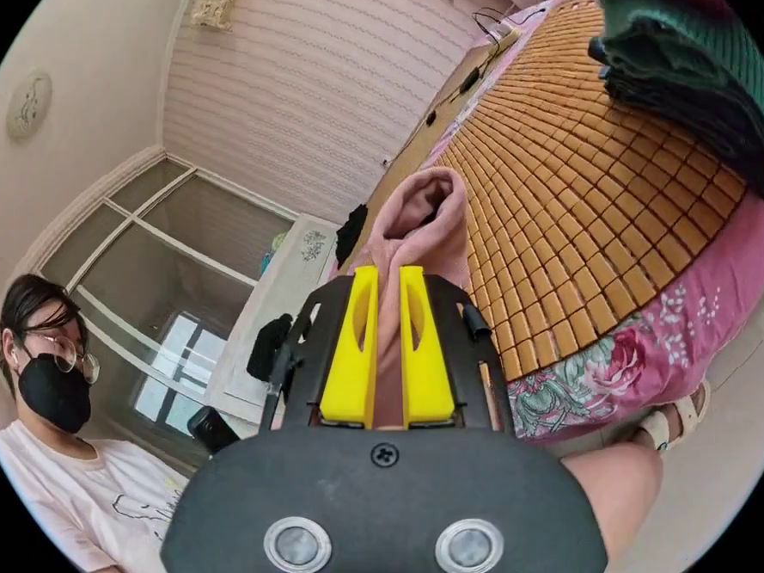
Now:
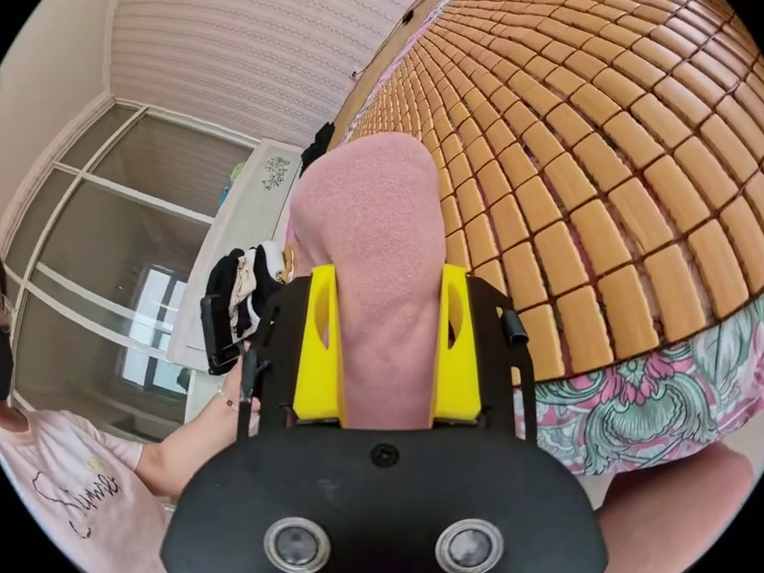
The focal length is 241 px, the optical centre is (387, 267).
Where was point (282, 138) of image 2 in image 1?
[319, 214]
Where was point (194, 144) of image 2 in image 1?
[239, 211]
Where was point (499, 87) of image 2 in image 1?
[490, 236]
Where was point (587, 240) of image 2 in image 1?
[515, 328]
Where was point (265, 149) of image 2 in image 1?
[304, 222]
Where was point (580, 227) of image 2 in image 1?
[513, 323]
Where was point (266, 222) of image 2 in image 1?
[305, 289]
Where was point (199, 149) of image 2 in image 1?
[244, 215]
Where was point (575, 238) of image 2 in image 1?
[511, 328]
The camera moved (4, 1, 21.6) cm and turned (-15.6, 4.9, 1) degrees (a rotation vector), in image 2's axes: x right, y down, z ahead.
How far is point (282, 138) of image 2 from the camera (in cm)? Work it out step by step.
In image 1: (319, 214)
Lens distortion: too large to triangulate
Depth ≈ 188.8 cm
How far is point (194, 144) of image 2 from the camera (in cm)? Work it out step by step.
In image 1: (239, 211)
Lens distortion: too large to triangulate
Depth ≈ 165.9 cm
